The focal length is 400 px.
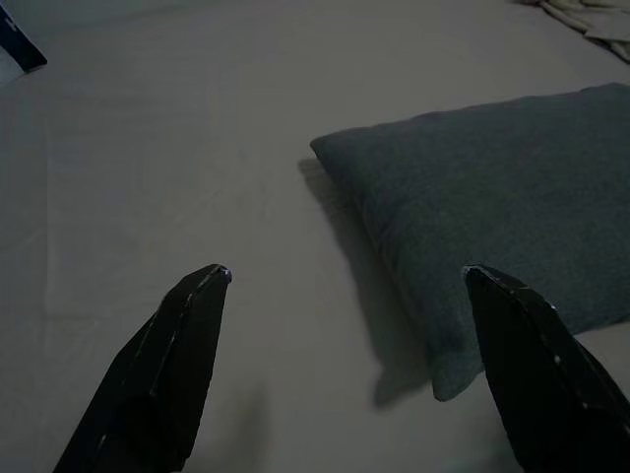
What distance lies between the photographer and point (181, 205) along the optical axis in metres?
0.47

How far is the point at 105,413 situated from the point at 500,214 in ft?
0.94

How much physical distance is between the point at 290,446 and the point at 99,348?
0.660ft

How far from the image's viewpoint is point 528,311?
0.08 meters

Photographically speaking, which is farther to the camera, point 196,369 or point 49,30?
point 49,30

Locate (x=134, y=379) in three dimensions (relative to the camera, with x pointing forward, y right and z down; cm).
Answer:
(6.7, -3.1, 2.4)

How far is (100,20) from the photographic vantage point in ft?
2.57

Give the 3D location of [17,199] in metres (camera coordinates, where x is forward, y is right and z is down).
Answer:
(0.499, -0.373, -0.047)

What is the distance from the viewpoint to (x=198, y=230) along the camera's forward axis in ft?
1.45

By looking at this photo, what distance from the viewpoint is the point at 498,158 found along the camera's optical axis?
0.33m

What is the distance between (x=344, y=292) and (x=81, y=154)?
0.41 metres

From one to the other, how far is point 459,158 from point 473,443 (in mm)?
228

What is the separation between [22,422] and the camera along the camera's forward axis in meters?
0.34

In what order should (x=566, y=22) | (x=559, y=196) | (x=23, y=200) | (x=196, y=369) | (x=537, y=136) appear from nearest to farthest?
(x=196, y=369) < (x=559, y=196) < (x=537, y=136) < (x=23, y=200) < (x=566, y=22)

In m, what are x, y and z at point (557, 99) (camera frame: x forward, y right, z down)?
(0.413, 0.248, -0.143)

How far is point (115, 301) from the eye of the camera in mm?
401

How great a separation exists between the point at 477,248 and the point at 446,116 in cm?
17.3

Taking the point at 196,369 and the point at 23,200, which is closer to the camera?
the point at 196,369

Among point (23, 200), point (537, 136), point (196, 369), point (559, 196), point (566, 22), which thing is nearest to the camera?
point (196, 369)

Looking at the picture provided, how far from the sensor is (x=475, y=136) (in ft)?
1.17

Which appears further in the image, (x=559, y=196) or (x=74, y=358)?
(x=74, y=358)

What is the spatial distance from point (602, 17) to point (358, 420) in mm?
850

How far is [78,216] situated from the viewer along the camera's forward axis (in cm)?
47.2
